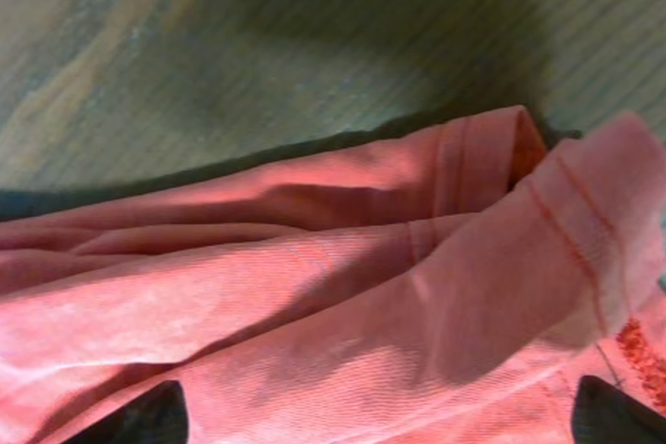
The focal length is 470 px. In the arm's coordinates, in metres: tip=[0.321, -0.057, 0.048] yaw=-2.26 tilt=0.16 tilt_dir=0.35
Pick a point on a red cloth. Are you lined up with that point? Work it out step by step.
Red cloth: pixel (378, 302)
Spot straight below the gripper: (392, 336)
Offset right in the image ~ -0.005 m
Offset up in the image ~ 0.008 m
Image right, in the arm's axes = (cos(yaw), sin(yaw)) = (cos(-2.26), sin(-2.26)) = (-0.636, -0.772)
Image up, in the arm's axes = (-sin(yaw), cos(yaw)) = (0.772, -0.636)
Move = offset right * image right + offset up * image up = -0.005 * (-0.636, -0.772) + 0.008 * (0.772, -0.636) = (0.009, -0.001) m
Goal = tip + move = (0.321, -0.057) + (0.009, -0.001) = (0.330, -0.058) m
Distance to move = sqrt(0.009**2 + (-0.001)**2) = 0.009 m
Lined up (within 0.02 m)? 0.009 < 0.02, so yes
